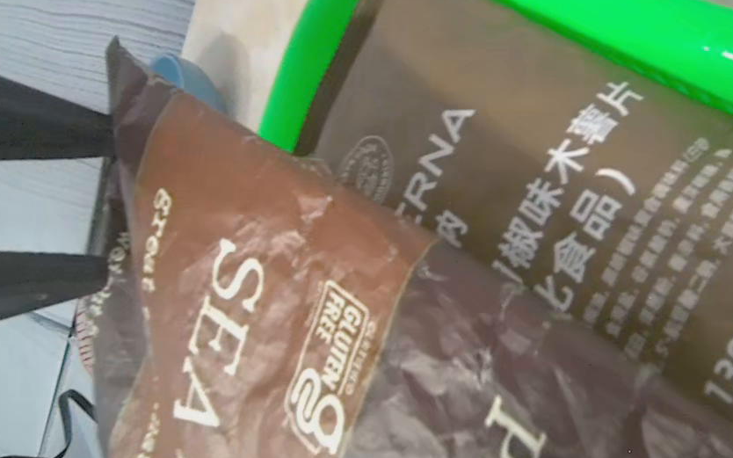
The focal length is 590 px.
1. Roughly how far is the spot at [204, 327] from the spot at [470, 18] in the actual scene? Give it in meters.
0.108 m
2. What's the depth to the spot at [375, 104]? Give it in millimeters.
196 mm
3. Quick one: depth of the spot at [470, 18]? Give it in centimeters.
17.8 cm
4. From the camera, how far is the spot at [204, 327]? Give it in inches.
6.5 in
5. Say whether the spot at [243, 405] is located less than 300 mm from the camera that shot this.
yes
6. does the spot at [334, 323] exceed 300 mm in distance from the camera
no
